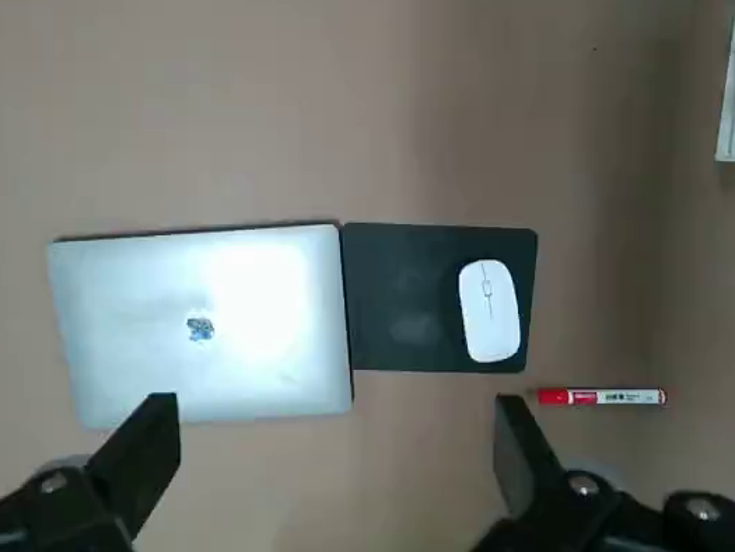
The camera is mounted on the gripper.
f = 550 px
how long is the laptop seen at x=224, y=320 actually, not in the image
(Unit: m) 0.305
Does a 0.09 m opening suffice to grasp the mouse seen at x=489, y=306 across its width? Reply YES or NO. YES.
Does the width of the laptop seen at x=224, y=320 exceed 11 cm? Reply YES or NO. YES.
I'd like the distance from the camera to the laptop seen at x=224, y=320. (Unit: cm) 57.6
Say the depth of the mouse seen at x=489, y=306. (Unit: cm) 56.2
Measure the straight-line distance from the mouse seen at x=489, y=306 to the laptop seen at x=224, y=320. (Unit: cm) 27.8
